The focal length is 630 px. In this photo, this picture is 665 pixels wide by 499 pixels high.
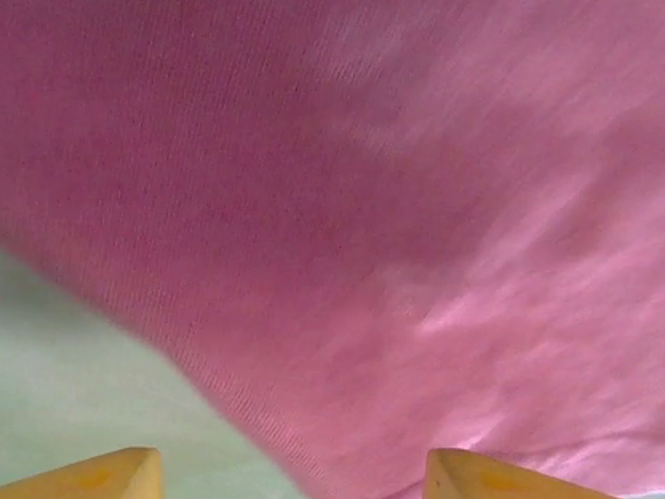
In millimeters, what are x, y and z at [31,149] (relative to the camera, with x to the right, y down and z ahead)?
(-45, -15, 90)

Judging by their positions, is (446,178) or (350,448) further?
(350,448)

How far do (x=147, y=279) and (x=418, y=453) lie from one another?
7.7 cm

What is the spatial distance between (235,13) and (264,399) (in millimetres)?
74

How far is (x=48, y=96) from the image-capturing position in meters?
0.087

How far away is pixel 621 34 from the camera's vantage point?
10.6 cm

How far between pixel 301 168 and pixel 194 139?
0.059 ft

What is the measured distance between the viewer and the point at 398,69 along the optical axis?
99mm

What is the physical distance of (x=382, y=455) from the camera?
0.472 feet

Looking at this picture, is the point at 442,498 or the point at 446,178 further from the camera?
the point at 446,178

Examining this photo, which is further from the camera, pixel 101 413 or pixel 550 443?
pixel 550 443

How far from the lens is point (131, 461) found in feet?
0.270

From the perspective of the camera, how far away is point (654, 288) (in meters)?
0.138

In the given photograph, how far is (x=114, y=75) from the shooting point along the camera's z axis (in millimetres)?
88

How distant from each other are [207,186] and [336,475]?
7.8 centimetres

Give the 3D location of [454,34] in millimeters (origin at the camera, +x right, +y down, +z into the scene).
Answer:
(19, -33, 98)

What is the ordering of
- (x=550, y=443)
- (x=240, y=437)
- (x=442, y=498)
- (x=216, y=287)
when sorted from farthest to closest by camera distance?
(x=550, y=443)
(x=240, y=437)
(x=216, y=287)
(x=442, y=498)

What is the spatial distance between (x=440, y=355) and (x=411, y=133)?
5.0 cm

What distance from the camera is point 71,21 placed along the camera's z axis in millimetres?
83

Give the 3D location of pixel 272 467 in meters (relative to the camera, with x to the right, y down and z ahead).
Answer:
(-0.013, 0.048, 0.138)

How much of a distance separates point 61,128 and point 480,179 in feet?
0.230

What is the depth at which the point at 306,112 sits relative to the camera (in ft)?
0.323

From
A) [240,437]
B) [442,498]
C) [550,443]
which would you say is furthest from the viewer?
[550,443]
